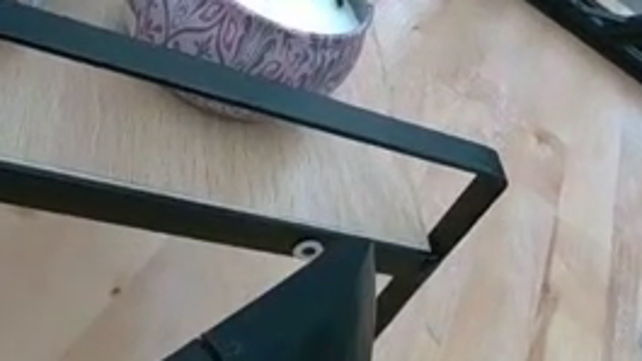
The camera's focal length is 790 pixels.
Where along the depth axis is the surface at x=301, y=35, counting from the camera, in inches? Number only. 7.4
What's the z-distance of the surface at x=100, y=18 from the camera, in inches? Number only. 8.2
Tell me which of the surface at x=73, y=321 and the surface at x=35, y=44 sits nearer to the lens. surface at x=35, y=44
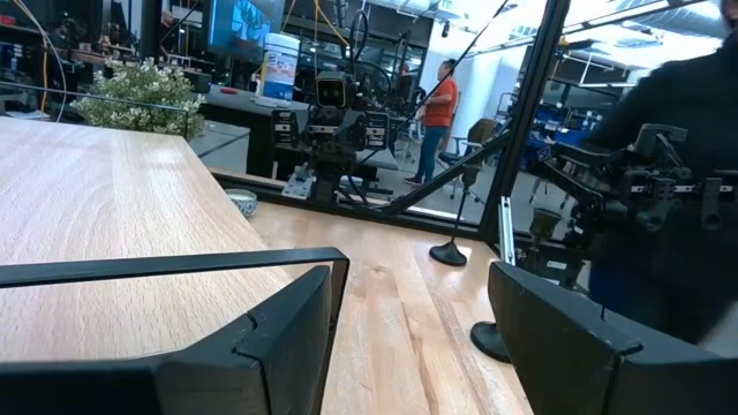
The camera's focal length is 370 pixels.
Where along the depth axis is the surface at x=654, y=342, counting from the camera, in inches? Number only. 2.4
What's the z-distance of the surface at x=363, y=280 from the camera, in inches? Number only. 20.9
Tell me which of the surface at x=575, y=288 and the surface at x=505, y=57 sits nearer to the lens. surface at x=575, y=288
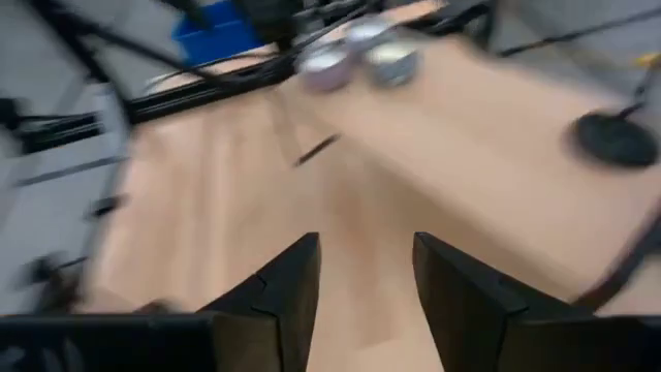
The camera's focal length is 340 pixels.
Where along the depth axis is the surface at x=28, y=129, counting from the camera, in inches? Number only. 28.8
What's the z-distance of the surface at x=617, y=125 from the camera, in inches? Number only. 11.1
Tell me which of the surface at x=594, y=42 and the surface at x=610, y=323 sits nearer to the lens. surface at x=610, y=323
